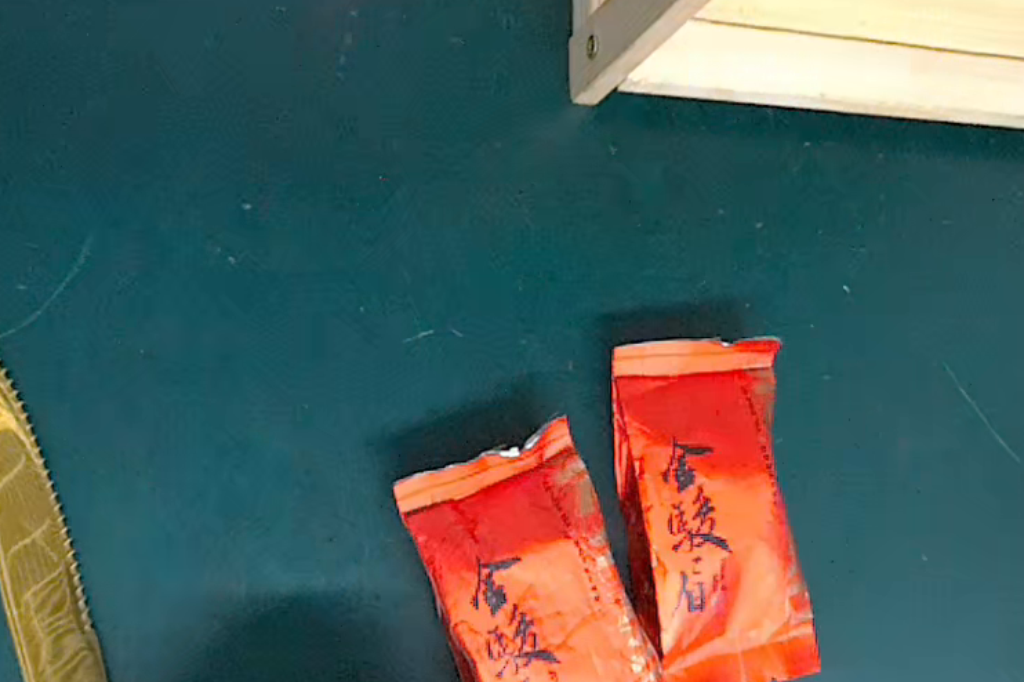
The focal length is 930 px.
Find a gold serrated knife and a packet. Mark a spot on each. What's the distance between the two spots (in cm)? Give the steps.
Gold serrated knife: at (29, 537), depth ≈ 24.5 cm
Packet: at (498, 515), depth ≈ 26.1 cm
Offset in the image plane ≈ 12.4 cm
Depth offset = 26.1 - 24.5 = 1.6 cm
Total distance = sqrt(offset in the image plane^2 + depth offset^2) = sqrt(12.4^2 + 1.6^2) = 12.5 cm
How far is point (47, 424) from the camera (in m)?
0.248
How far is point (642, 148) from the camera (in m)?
0.298
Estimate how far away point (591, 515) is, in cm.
26.4
